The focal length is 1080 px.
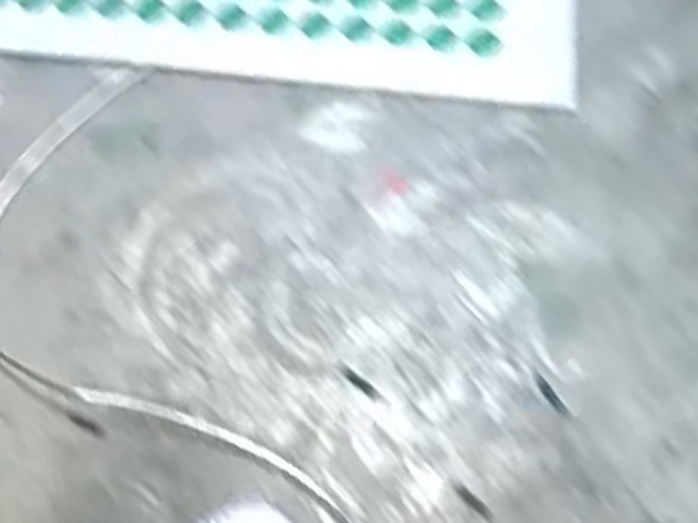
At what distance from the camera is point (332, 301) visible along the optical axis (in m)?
0.297

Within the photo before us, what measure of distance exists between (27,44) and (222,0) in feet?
0.208

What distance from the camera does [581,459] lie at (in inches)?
11.05

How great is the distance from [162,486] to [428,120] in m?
0.131

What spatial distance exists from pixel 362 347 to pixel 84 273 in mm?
80

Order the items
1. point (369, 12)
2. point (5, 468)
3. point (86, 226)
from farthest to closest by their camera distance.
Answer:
point (369, 12)
point (86, 226)
point (5, 468)

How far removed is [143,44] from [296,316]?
103 millimetres

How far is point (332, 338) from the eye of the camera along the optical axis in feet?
0.960

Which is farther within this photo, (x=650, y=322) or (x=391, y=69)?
(x=391, y=69)

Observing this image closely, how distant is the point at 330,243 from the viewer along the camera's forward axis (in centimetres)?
30.5

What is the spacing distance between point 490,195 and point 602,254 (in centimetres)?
3.5

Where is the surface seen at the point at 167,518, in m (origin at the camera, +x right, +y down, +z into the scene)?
(-0.045, 0.064, 0.270)

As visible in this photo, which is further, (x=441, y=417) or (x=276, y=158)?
(x=276, y=158)

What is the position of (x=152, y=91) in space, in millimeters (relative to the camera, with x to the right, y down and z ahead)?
(-61, -52, 326)

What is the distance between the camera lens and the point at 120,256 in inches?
11.85

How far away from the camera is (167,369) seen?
28.7cm

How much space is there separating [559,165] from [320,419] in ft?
0.335

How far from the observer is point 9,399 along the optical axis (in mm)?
285

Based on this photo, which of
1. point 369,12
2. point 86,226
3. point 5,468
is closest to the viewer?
point 5,468

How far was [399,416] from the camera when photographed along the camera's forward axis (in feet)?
0.936

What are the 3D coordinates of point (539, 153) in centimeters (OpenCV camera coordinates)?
(5.5, -3.1, 31.8)

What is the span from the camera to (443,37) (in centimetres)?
33.3

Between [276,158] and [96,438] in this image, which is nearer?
[96,438]
